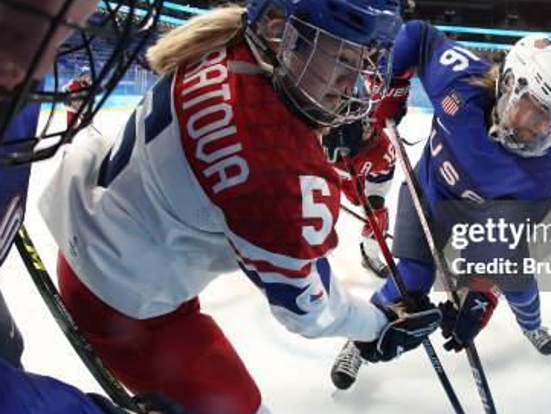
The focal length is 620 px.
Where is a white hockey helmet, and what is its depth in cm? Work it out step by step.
Position in the image: (536, 95)
Endpoints: (521, 155), (550, 37)
Size in the image = √((550 - 521)² + (155 - 37)²) = 122 px
Physical size ≈ 30.7 cm
Distance = focal length × physical size / size in the image = 620 × 30.7 / 122 = 156.0 cm
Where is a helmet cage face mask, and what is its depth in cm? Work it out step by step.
Position in the image: (328, 74)
Endpoints: (278, 51), (379, 95)
Size in the image = √((379 - 278)² + (95 - 51)²) = 110 px
Physical size ≈ 17.3 cm
Distance = focal length × physical size / size in the image = 620 × 17.3 / 110 = 97.5 cm
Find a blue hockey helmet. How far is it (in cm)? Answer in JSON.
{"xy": [324, 28], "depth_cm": 96.5}
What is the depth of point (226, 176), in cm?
82.1
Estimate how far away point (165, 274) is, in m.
0.936
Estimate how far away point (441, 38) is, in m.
1.947
